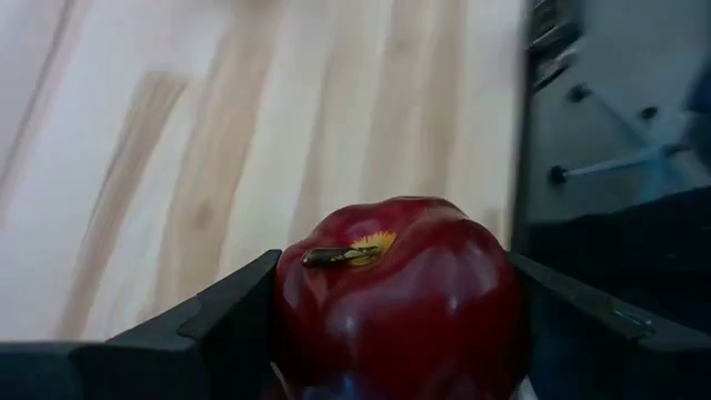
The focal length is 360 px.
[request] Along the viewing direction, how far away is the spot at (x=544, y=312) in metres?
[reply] 0.080 m
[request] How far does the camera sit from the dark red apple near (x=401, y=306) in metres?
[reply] 0.073 m
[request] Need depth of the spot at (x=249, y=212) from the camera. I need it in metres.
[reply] 0.270 m
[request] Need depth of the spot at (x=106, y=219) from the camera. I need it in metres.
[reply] 0.244 m
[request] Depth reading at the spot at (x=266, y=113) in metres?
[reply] 0.284 m
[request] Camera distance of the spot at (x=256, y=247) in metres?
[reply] 0.268 m
